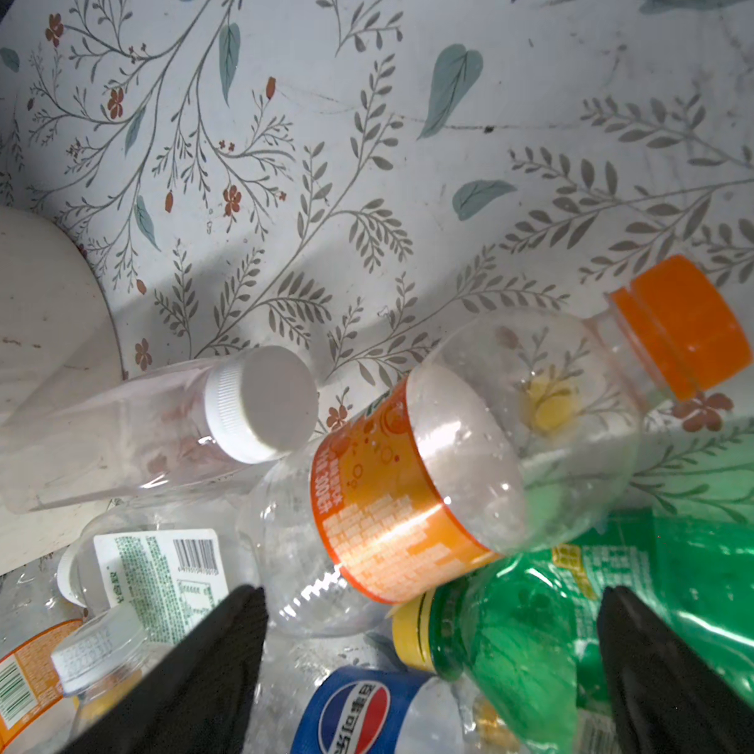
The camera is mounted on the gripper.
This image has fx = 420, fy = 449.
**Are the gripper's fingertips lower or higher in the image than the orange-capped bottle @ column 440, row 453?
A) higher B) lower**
B

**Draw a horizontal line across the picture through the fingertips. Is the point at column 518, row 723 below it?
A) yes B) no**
A

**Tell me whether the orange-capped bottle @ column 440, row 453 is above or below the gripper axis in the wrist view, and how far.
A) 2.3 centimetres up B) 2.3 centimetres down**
A

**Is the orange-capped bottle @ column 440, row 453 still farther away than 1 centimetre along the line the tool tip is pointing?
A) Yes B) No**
A

